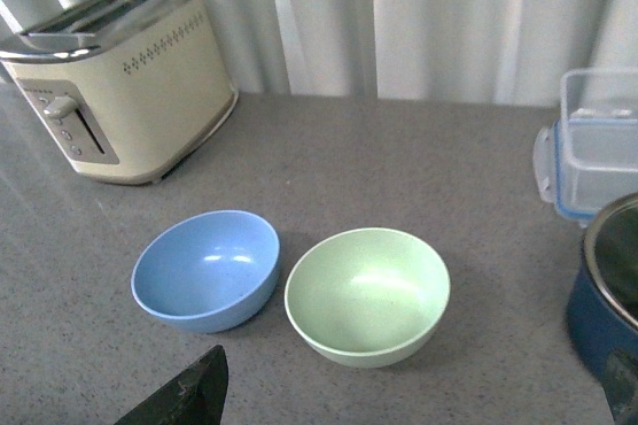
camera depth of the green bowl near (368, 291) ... 42.4 centimeters
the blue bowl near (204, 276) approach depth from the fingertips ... 30.4 centimeters
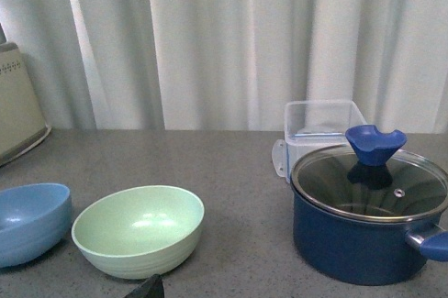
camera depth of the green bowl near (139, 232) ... 43.3 centimeters
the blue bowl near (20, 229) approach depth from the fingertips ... 21.2 centimeters
